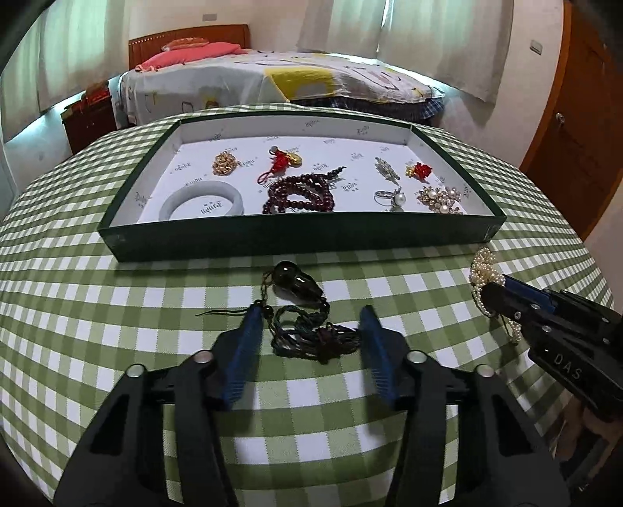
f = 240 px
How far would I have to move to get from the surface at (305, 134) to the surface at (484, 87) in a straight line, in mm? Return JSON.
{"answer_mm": 1543}

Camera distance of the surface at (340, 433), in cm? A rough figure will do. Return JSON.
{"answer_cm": 9}

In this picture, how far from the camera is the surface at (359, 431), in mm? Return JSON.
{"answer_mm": 90}

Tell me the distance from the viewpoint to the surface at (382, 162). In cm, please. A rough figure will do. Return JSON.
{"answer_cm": 25}

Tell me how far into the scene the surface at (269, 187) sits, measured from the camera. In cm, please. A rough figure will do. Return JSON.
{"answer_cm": 21}

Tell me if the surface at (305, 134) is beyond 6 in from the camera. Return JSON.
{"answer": true}

